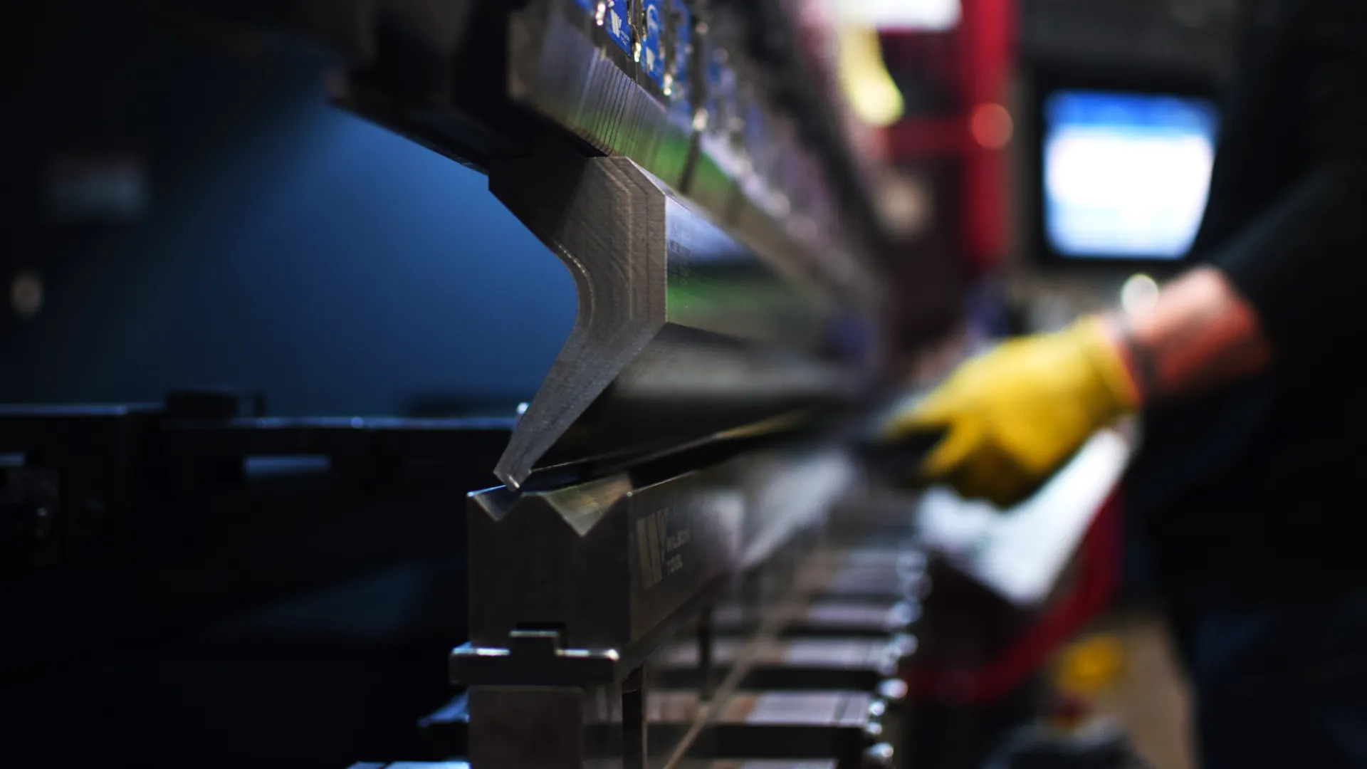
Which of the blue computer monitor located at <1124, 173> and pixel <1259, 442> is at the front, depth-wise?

pixel <1259, 442>

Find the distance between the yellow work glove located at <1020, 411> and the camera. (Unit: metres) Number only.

1.24

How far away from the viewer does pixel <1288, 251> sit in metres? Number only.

1.25

